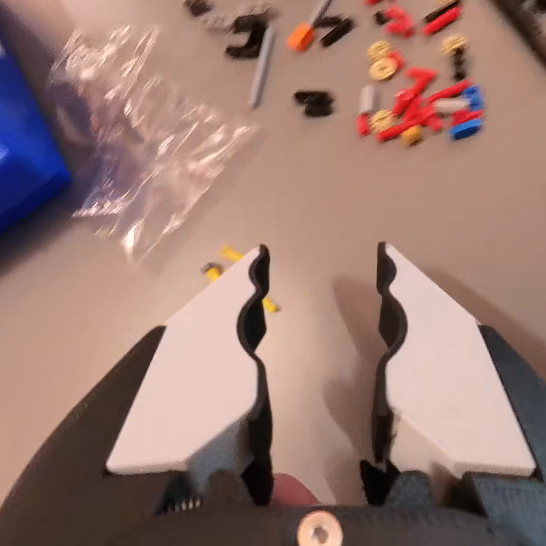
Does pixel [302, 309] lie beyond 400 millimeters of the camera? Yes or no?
No
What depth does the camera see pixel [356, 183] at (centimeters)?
Looks like 19.6 centimeters.
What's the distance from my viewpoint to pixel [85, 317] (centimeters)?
Close to 23.6 centimeters.
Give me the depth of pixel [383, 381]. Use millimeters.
Estimated at 74 millimeters.
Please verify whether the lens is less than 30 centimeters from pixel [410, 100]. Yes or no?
Yes
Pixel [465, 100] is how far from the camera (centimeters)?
I'd estimate 17.8 centimeters.
